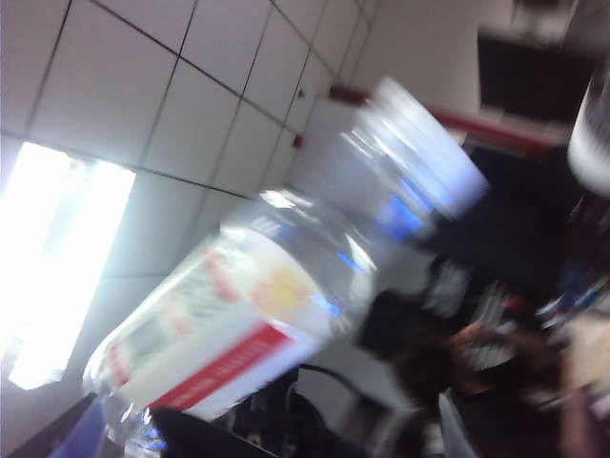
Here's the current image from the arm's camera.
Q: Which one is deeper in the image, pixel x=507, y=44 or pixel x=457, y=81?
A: Pixel x=457, y=81.
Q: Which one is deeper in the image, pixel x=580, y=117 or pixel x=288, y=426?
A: Pixel x=580, y=117.
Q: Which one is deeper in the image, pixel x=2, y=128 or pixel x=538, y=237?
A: Pixel x=2, y=128.
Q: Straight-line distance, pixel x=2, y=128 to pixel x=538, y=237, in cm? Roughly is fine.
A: 149 cm.
